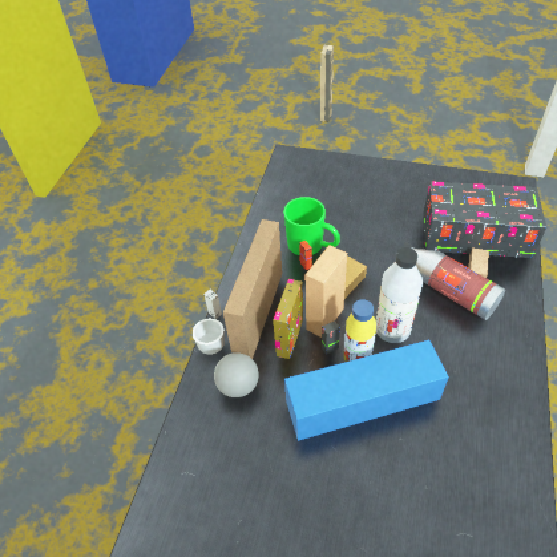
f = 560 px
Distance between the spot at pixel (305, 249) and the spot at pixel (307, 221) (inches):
4.0
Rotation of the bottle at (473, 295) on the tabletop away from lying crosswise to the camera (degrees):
43
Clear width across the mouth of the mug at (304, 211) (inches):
2.7
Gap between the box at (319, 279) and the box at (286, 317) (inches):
0.4
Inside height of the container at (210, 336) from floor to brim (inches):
1.2
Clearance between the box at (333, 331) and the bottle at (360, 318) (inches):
0.4
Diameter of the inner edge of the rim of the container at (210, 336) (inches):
1.7
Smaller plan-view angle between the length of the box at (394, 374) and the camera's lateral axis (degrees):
15
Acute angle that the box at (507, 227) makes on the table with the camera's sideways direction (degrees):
7
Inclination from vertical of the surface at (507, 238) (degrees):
0
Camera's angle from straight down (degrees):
39
